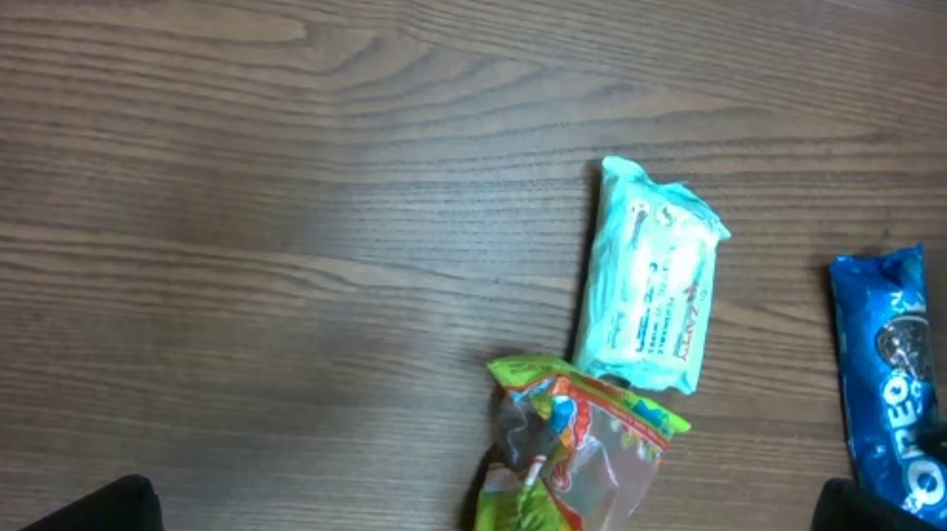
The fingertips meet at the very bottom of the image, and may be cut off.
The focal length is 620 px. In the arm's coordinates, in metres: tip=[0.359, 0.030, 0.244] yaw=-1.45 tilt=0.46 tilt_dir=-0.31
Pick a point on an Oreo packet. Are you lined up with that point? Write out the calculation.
Oreo packet: at (886, 375)
Going straight down, the gripper lands at: (380, 337)
Gap right in the image ≈ 0.300 m
Gap up in the image ≈ -0.021 m
Image right, in the arm's axes = (cos(yaw), sin(yaw)) = (cos(-1.45), sin(-1.45)) = (0.121, -0.993)
Image up, in the arm's axes = (-sin(yaw), cos(yaw)) = (0.993, 0.121)
Move = gap right × image right + gap up × image up = 0.300 × (0.121, -0.993) + (-0.021) × (0.993, 0.121) = (0.015, -0.300) m
New position = tip + move = (0.359, 0.030) + (0.015, -0.300) = (0.374, -0.270) m
Length of the move = √(0.015² + (-0.300)²) = 0.300 m
Lined up (within 0.02 m)? 0.300 ≥ 0.02, so no
